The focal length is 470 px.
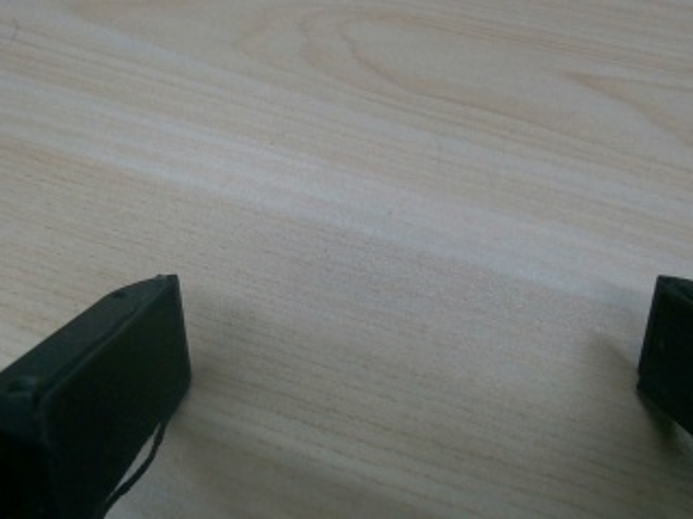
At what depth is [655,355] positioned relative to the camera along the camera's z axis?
0.077 m

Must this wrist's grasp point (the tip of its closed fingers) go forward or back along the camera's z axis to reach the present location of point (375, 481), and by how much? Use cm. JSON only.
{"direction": "back", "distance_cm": 2.3}

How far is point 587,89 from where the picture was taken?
132 millimetres

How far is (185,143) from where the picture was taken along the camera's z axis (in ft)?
0.423

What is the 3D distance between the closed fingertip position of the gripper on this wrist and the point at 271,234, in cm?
3.5

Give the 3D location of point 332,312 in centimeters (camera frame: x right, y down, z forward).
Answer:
(-0.3, 1.2, 10.5)

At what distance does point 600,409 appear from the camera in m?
0.092

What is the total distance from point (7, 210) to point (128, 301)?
73mm

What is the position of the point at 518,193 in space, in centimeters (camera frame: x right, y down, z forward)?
(4.4, -1.7, 11.7)

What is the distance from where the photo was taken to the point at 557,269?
0.350ft

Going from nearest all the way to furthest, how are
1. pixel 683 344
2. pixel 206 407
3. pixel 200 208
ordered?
pixel 683 344
pixel 206 407
pixel 200 208

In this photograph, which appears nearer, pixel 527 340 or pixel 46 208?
pixel 527 340

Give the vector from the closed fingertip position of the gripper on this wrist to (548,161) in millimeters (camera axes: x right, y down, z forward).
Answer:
(38, -32, 9)

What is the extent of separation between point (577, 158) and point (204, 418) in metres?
0.110

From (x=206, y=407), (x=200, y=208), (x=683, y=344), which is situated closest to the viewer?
(x=683, y=344)

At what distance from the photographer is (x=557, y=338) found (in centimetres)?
9.9

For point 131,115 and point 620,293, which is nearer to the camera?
point 620,293

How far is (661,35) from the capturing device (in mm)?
141

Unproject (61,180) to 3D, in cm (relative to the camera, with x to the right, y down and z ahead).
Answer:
(-7.3, -2.1, 12.5)

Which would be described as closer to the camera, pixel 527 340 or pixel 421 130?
pixel 527 340

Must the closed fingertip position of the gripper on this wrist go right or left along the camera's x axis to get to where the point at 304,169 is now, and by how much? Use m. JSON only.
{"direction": "left", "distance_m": 0.026}

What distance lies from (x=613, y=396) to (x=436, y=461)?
39mm

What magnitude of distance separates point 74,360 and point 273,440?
0.148 feet

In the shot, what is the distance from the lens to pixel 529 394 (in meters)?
0.094

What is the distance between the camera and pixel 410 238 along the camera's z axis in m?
0.112

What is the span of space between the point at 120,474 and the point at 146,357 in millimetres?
16

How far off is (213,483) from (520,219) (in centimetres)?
8.9
